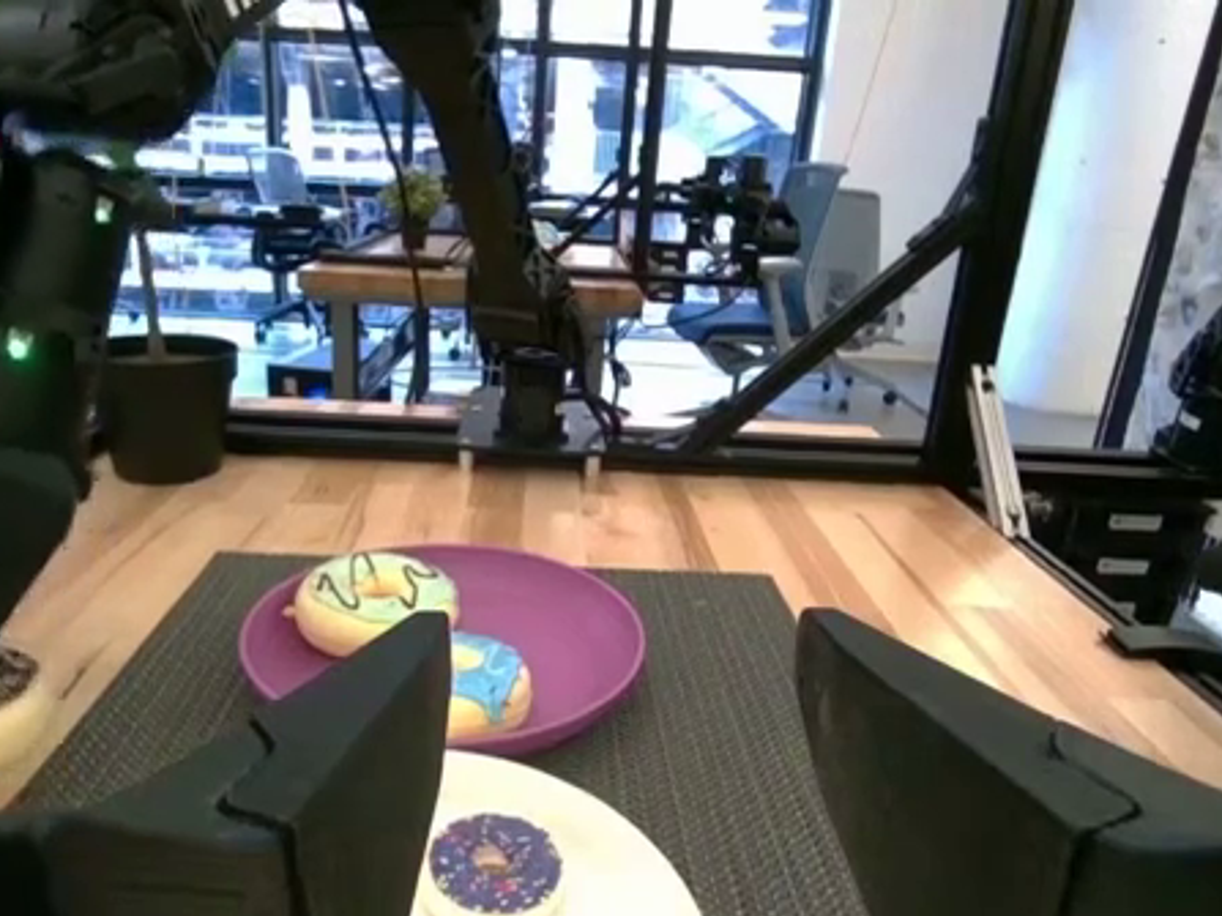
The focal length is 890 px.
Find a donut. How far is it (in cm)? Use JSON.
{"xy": [364, 589], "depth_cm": 45.6}
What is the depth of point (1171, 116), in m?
2.997
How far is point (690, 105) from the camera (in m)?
3.793
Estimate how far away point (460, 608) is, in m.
0.504
